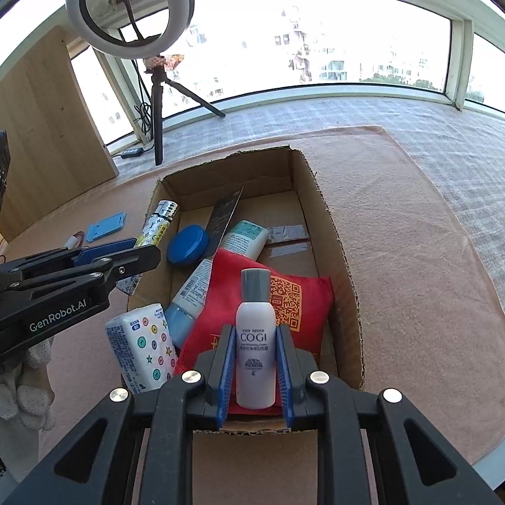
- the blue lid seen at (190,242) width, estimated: 47 millimeters
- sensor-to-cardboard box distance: 153 millimeters
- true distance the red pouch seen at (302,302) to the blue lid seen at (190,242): 135 millimeters
